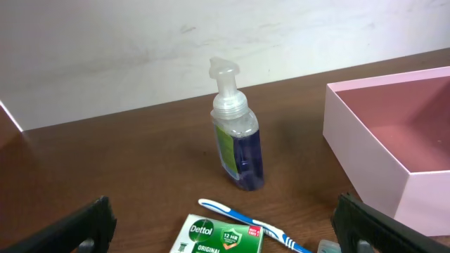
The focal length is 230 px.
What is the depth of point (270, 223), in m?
0.27
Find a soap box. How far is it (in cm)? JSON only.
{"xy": [208, 235], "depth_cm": 23.5}
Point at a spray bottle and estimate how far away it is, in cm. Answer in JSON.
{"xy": [236, 127], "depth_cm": 26.3}
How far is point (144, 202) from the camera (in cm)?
33.4
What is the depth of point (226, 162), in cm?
30.9
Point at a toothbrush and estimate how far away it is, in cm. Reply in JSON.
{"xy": [275, 232], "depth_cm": 24.6}
